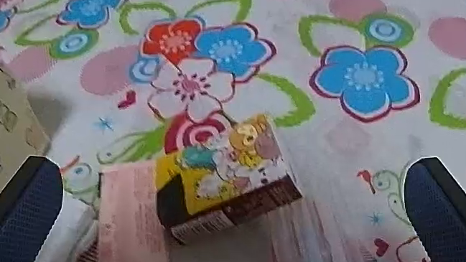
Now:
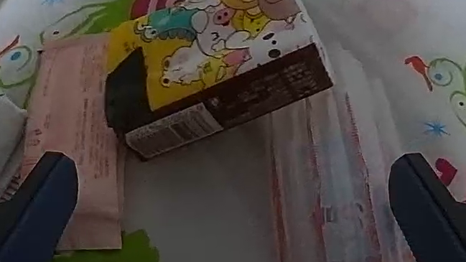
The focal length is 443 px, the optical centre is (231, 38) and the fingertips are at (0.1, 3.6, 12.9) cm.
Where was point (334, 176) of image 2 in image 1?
[310, 252]
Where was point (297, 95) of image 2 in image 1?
[280, 204]
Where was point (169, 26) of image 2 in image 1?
[198, 160]
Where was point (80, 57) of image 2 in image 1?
[133, 177]
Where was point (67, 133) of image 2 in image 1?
[129, 226]
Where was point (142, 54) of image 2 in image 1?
[180, 178]
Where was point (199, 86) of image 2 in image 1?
[219, 200]
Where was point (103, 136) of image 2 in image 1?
[154, 227]
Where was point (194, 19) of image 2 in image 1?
[214, 156]
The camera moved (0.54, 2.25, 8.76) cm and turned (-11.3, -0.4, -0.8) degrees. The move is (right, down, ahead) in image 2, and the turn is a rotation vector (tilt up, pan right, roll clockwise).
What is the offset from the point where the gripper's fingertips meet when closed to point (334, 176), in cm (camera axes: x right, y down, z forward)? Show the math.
Same point in image 1: (310, 252)
Lens distortion: too large to triangulate
Estimated depth ≈ 14.1 cm
Right of the camera ≈ 3.5 cm
Down from the camera ≈ 4.6 cm
From the fingertips = (right, down, depth) - fingertips = (3.5, 4.6, 14.1) - (0.1, 3.6, 12.9) = (3.4, 1.0, 1.2) cm
Would the fingertips close on that exact spot? maybe
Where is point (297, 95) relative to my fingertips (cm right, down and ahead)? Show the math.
Same point in image 1: (280, 204)
Lens distortion: too large to triangulate
Estimated depth ≈ 13.5 cm
Right of the camera = (x - centre x) * depth / focal length = (297 - 231) * 13.5 / 443 = 2.0 cm
Down from the camera = (y - centre y) * depth / focal length = (95 - 38) * 13.5 / 443 = 1.7 cm
From the fingertips = (right, down, depth) - fingertips = (2.0, 1.7, 13.5) - (0.1, 3.6, 12.9) = (1.9, -1.9, 0.6) cm
Would the fingertips close on that exact spot? maybe
